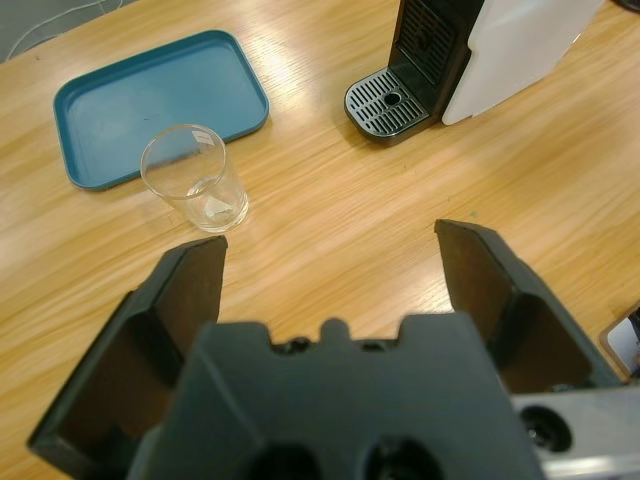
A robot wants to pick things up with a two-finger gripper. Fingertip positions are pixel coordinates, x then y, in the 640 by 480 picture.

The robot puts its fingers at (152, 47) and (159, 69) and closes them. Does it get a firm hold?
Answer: Yes

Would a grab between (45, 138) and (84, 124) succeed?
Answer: Yes

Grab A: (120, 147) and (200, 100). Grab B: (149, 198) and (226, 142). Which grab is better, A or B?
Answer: B

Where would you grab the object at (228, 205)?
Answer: [[148, 198], [231, 145]]

